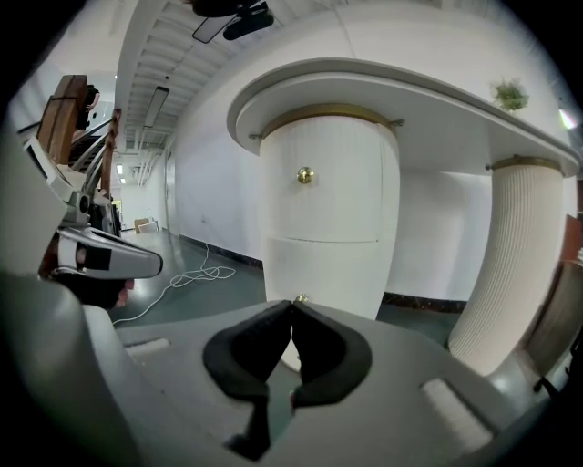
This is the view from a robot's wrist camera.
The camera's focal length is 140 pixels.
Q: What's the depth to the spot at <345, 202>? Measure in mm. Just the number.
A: 212
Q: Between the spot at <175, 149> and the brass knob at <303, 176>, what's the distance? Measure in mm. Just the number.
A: 3291
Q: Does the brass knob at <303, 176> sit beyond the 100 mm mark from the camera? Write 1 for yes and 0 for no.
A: 1
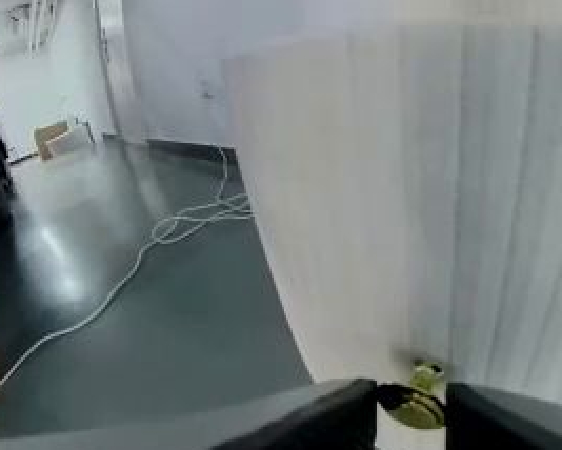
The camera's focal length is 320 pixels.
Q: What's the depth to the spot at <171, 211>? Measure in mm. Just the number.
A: 1398
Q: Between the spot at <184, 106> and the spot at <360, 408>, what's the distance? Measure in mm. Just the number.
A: 2150
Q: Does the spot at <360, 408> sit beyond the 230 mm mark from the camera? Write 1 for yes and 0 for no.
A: 0
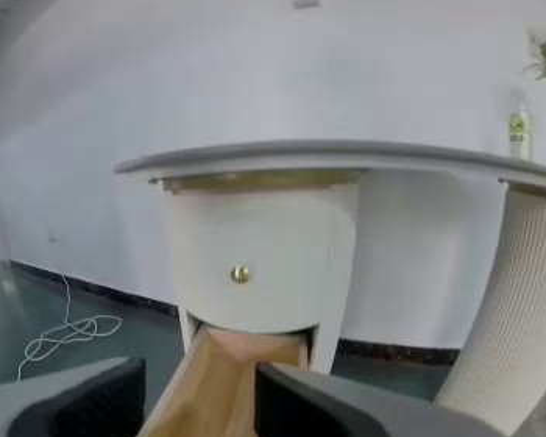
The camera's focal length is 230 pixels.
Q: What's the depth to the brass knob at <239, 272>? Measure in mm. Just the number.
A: 322
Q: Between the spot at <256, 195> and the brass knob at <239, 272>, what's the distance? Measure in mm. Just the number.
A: 108
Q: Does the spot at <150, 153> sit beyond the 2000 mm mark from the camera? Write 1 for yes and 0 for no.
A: 0
